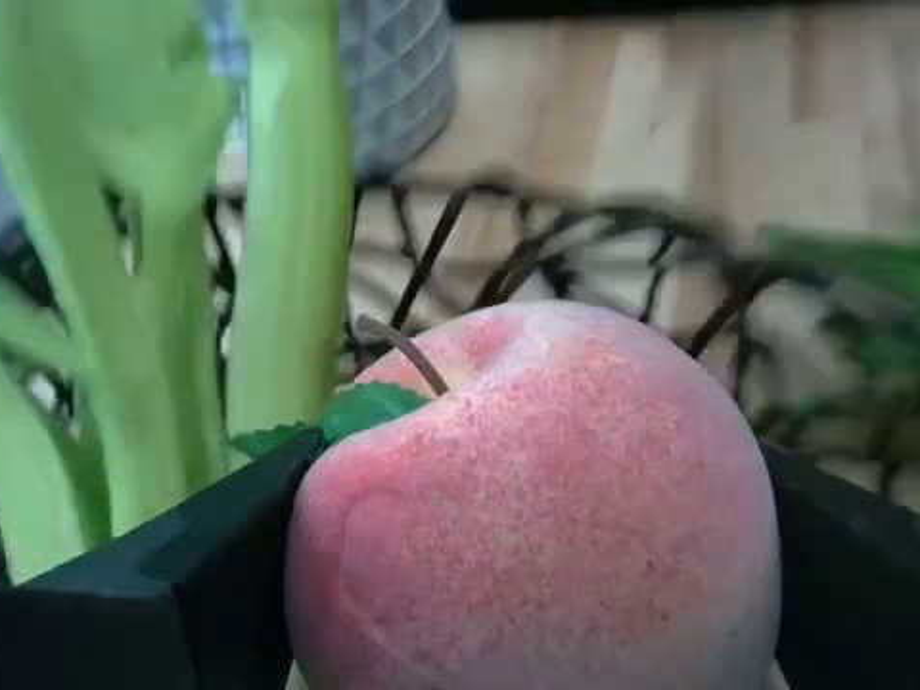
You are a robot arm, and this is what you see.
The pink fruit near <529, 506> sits 1.5 inches from the gripper's fingertips.
